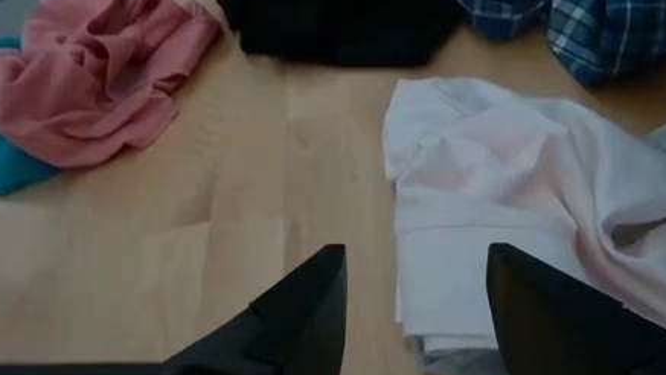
Query: From where this photo was taken, how far away is the spot at pixel column 325, row 174?
[a] 18 cm [b] 29 cm
Result: b
Query: The spot at pixel column 188, row 200 and the spot at pixel column 250, row 328: which is further from the camera?
[a] the spot at pixel column 188, row 200 [b] the spot at pixel column 250, row 328
Result: a
Query: What's nearer the camera in this picture, the spot at pixel column 532, row 191 or the spot at pixel column 584, row 92?
[a] the spot at pixel column 532, row 191 [b] the spot at pixel column 584, row 92
Result: a
Query: i need the depth for the spot at pixel column 540, row 342
[a] 4 cm [b] 8 cm
Result: b
Query: How far away from the viewer does the spot at pixel column 502, row 316 sit?
[a] 9 cm [b] 6 cm
Result: a
